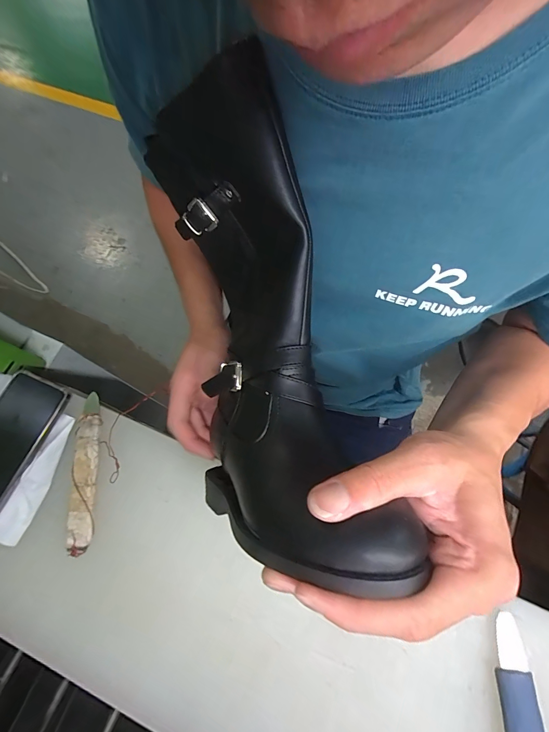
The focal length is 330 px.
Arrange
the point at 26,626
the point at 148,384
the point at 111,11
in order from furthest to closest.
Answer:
the point at 148,384
the point at 26,626
the point at 111,11

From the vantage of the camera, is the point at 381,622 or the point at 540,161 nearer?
the point at 381,622

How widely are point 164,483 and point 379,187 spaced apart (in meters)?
0.353

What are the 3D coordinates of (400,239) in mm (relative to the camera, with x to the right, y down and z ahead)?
(85, -86, 222)

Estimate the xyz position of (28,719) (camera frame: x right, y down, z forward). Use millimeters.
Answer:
(-383, 550, 511)

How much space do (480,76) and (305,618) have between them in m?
0.420

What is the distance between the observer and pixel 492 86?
15.1 centimetres

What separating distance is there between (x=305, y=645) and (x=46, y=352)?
1.545 feet

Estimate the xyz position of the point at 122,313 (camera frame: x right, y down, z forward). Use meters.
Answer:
(-0.623, -0.214, 1.345)

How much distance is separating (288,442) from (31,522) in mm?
323

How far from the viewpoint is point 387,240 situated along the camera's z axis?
0.226 metres

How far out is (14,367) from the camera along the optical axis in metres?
0.406

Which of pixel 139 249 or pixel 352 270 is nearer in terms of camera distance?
pixel 352 270

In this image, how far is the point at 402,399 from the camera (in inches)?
20.70

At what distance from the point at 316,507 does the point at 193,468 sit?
25.7 centimetres

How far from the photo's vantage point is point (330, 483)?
170 mm

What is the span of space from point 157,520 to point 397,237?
0.360 metres

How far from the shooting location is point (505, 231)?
0.660 ft

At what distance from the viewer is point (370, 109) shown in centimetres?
17.0

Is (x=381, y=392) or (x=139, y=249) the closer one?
(x=381, y=392)

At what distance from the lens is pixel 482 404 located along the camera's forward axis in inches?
9.69

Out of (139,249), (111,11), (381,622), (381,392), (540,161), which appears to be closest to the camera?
(381,622)

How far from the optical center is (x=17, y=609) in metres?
0.330
